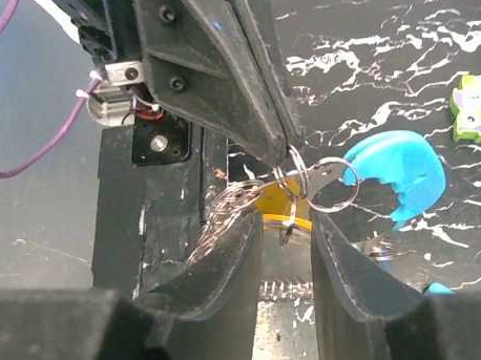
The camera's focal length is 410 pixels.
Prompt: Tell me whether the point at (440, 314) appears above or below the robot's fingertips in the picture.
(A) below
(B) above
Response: (A) below

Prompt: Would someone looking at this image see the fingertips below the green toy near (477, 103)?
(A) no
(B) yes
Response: (B) yes

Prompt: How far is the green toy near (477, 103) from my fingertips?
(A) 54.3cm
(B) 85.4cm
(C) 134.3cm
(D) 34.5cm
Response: (D) 34.5cm

